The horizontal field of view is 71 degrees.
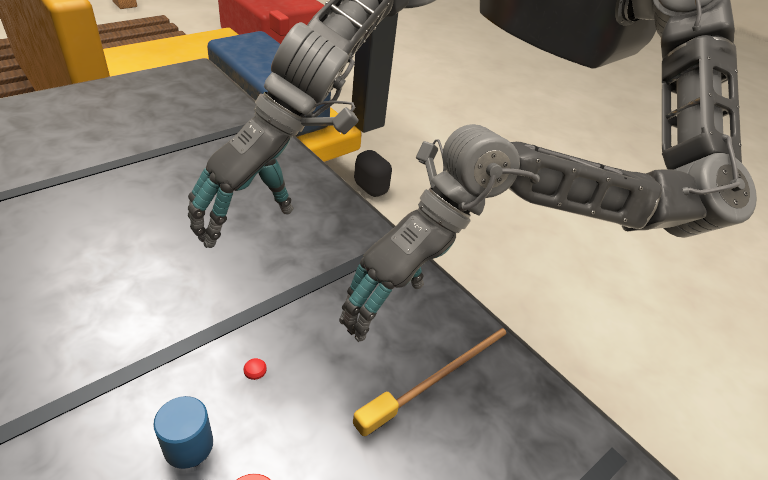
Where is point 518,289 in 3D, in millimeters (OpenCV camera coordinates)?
(524, 193, 2088)

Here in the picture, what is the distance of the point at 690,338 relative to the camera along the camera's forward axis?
1997 millimetres

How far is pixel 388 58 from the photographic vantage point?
6.784 feet

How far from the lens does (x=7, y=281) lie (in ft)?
2.704

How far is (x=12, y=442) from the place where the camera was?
0.649 metres

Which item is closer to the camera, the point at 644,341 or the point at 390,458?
the point at 390,458

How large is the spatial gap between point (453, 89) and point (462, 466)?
2.876 meters

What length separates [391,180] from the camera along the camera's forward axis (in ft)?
8.273

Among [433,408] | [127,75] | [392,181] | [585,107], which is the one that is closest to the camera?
[433,408]

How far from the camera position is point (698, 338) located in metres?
2.001

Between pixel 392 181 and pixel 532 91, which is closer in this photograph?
pixel 392 181

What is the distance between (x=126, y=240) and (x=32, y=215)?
0.180 metres

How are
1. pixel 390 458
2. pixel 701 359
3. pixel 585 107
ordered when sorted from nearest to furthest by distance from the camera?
pixel 390 458
pixel 701 359
pixel 585 107

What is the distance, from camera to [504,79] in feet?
11.334

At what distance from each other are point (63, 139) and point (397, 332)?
814mm

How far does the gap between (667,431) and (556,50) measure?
1.321 metres

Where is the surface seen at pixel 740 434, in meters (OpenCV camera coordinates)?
(1.145, 0.625, 1.719)

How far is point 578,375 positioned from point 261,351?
1369 mm

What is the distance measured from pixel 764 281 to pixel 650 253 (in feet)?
1.561

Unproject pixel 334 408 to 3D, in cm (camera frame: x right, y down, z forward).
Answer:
(-6.7, 22.9, 72.7)

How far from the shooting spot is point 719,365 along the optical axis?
191.7 centimetres

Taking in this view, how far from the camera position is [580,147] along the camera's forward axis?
2930mm
